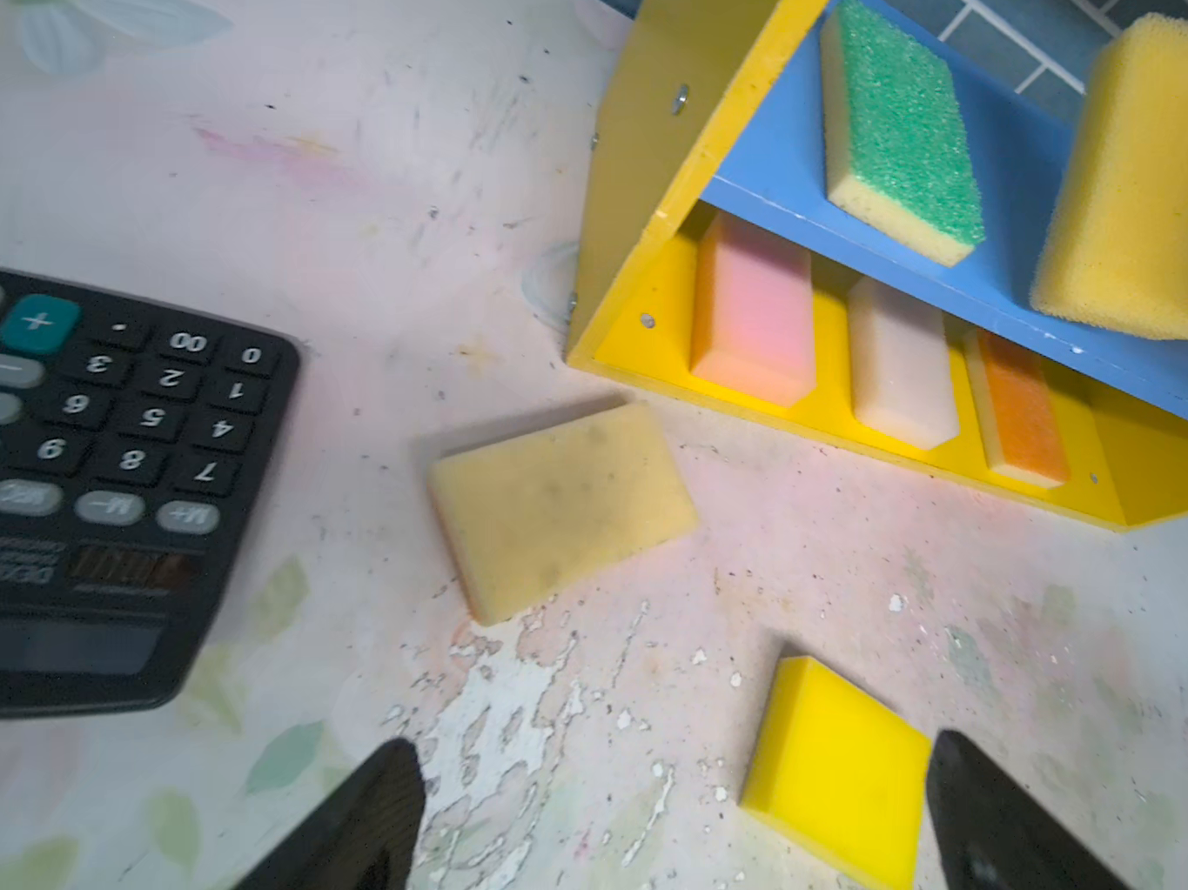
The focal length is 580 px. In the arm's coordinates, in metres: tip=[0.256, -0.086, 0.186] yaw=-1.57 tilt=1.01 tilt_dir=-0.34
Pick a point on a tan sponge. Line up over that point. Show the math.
Tan sponge: pixel (560, 521)
Spot straight below the gripper: (451, 750)
Error right in the picture ≈ 0.032 m
Error up in the picture ≈ 0.087 m
Picture right, in the arm's axes = (cos(yaw), sin(yaw)) = (cos(-1.57), sin(-1.57)) = (0.001, -1.000)
Picture up, in the arm's axes = (-sin(yaw), cos(yaw)) = (1.000, 0.001)
Move = error right × picture right + error up × picture up = 0.032 × (0.001, -1.000) + 0.087 × (1.000, 0.001) = (0.087, -0.032) m
Target = tip + move = (0.256, -0.086) + (0.087, -0.032) = (0.343, -0.118) m
Length of the move = √(0.087² + (-0.032)²) = 0.093 m
Lined up to begin with (within 0.02 m)? 0.093 ≥ 0.02, so no
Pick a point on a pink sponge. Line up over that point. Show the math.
Pink sponge: pixel (749, 311)
Spot straight below the gripper: (451, 750)
Error right in the picture ≈ 0.128 m
Error up in the picture ≈ 0.212 m
Picture right, in the arm's axes = (cos(yaw), sin(yaw)) = (cos(-1.57), sin(-1.57)) = (0.001, -1.000)
Picture up, in the arm's axes = (-sin(yaw), cos(yaw)) = (1.000, 0.001)
Move = error right × picture right + error up × picture up = 0.128 × (0.001, -1.000) + 0.212 × (1.000, 0.001) = (0.212, -0.128) m
Target = tip + move = (0.256, -0.086) + (0.212, -0.128) = (0.468, -0.214) m
Length of the move = √(0.212² + (-0.128)²) = 0.248 m
Lined up to begin with (within 0.02 m)? 0.248 ≥ 0.02, so no
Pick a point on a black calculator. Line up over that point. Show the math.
Black calculator: pixel (36, 483)
Spot straight below the gripper: (451, 750)
Error right in the picture ≈ -0.147 m
Error up in the picture ≈ 0.076 m
Picture right, in the arm's axes = (cos(yaw), sin(yaw)) = (cos(-1.57), sin(-1.57)) = (0.001, -1.000)
Picture up, in the arm's axes = (-sin(yaw), cos(yaw)) = (1.000, 0.001)
Move = error right × picture right + error up × picture up = -0.147 × (0.001, -1.000) + 0.076 × (1.000, 0.001) = (0.076, 0.147) m
Target = tip + move = (0.256, -0.086) + (0.076, 0.147) = (0.332, 0.061) m
Length of the move = √(0.076² + 0.147²) = 0.165 m
Lined up to begin with (within 0.02 m)? 0.165 ≥ 0.02, so no
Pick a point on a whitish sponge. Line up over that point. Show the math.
Whitish sponge: pixel (904, 366)
Spot straight below the gripper: (451, 750)
Error right in the picture ≈ 0.254 m
Error up in the picture ≈ 0.210 m
Picture right, in the arm's axes = (cos(yaw), sin(yaw)) = (cos(-1.57), sin(-1.57)) = (0.001, -1.000)
Picture up, in the arm's axes = (-sin(yaw), cos(yaw)) = (1.000, 0.001)
Move = error right × picture right + error up × picture up = 0.254 × (0.001, -1.000) + 0.210 × (1.000, 0.001) = (0.210, -0.254) m
Target = tip + move = (0.256, -0.086) + (0.210, -0.254) = (0.466, -0.340) m
Length of the move = √(0.210² + (-0.254)²) = 0.330 m
Lined up to begin with (within 0.02 m)? 0.330 ≥ 0.02, so no
